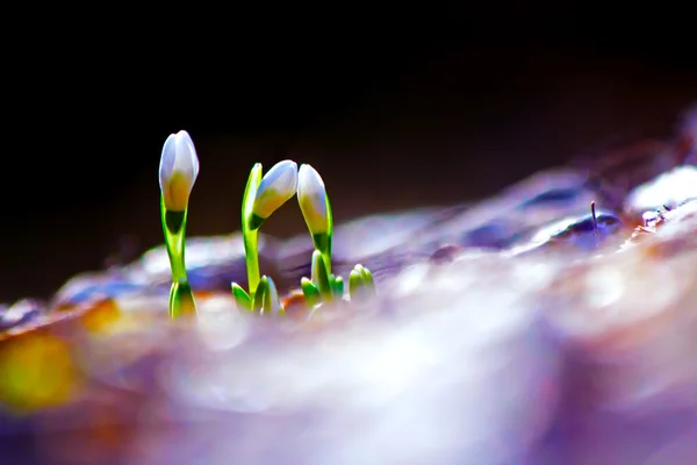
Q1. How far back from the lens is the flower sprout located at (178, 171) in m? Return JSON.
A1. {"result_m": 0.265}

Q2. Give me the depth of the green shoot emerging located at (178, 213). Report lengths in m. Return JSON.
A2. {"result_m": 0.272}

Q3. which one is more distant the green flower stem located at (251, 231) or point (133, 367)
Return JSON.
A3. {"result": "green flower stem located at (251, 231)"}

Q4. Need depth of point (113, 386) from the camera. Report lengths in m. Return JSON.
A4. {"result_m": 0.152}

Q5. If I'm looking through this camera, how far away is point (623, 294) in m? Return JSON.
A5. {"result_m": 0.149}

Q6. Tell me the distance between the green flower stem located at (251, 231) and point (133, 367). Report lengths in m. Return JSON.
A6. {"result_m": 0.124}

Q7. i need the depth for point (453, 331)
Report lengths in m. Return JSON.
A7. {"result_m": 0.149}

